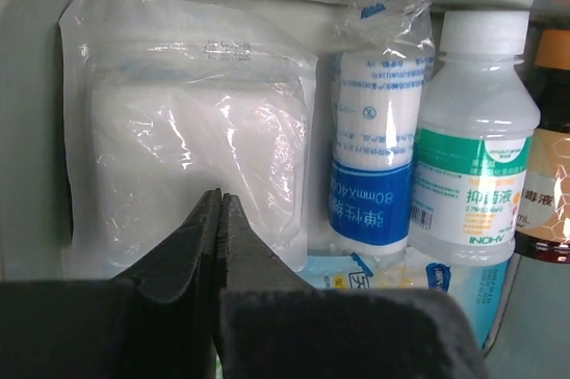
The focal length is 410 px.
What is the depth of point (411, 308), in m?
0.03
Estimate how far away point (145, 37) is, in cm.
14.3
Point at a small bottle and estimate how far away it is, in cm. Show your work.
Pixel: (543, 218)
Edge pixels: (542, 33), (542, 260)
Apparent size = 260 - 33 = 227 px
Real size ≈ 9.9 cm
Distance = focal length · real size / apparent size = 410 · 9.9 / 227 = 17.9 cm
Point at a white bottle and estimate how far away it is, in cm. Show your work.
Pixel: (478, 122)
Edge pixels: (457, 263), (495, 12)
Apparent size = √((495 - 457)² + (263 - 12)²) = 254 px
Real size ≈ 9.9 cm
Distance = focal length · real size / apparent size = 410 · 9.9 / 254 = 16.0 cm
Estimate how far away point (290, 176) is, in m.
0.15
